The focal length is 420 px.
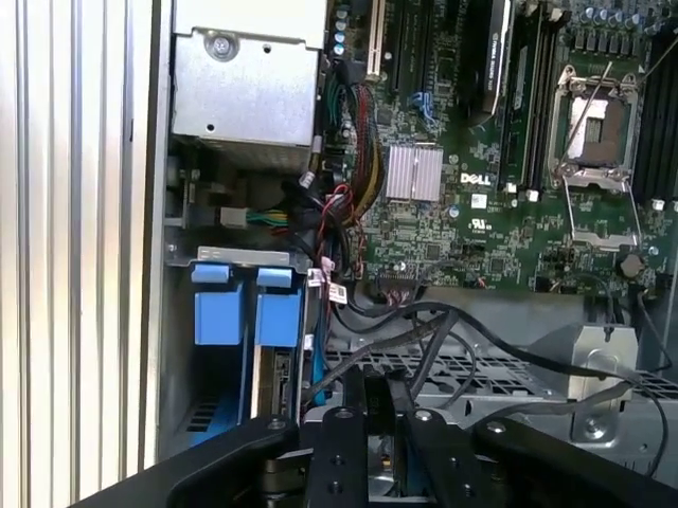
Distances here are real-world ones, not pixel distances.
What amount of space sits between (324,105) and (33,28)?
0.23 m

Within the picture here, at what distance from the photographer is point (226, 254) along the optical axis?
202 mm

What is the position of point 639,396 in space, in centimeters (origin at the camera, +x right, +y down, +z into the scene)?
(22.2, 10.1, 30.5)

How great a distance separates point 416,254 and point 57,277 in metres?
0.29

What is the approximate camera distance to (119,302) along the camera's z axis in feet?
1.12

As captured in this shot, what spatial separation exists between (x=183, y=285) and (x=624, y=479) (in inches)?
8.11

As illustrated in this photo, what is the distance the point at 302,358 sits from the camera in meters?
0.22

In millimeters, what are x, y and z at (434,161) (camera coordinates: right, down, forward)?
(77, -79, 336)

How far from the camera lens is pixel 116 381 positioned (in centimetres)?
34.9

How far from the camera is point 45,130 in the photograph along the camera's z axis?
324 millimetres

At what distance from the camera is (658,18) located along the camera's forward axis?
347 millimetres

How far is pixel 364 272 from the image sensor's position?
347mm

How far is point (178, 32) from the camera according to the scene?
17.8 centimetres

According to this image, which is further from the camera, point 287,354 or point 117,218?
point 117,218

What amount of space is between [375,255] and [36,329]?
0.28m

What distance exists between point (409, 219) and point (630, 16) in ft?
0.82

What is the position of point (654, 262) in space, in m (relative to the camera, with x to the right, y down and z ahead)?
(0.284, 0.003, 0.372)

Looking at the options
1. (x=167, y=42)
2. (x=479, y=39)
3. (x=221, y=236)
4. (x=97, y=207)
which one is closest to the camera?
(x=167, y=42)

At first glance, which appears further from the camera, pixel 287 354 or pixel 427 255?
pixel 427 255

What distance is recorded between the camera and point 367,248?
345 millimetres

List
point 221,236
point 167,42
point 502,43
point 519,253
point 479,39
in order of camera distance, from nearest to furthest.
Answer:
1. point 167,42
2. point 221,236
3. point 502,43
4. point 479,39
5. point 519,253

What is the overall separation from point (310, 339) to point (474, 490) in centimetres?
19.6

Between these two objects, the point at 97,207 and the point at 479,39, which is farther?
the point at 97,207
